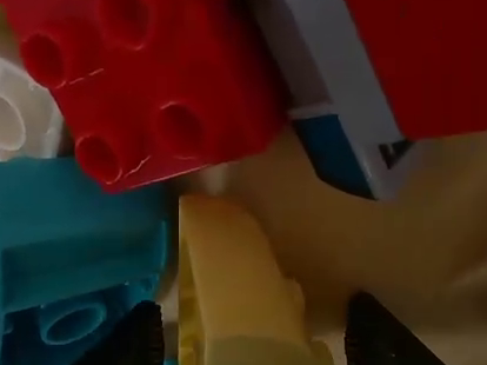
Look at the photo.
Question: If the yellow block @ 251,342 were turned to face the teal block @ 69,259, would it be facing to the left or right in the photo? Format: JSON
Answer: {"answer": "left"}

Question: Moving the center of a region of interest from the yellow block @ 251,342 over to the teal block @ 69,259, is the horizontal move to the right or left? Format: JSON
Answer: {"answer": "left"}

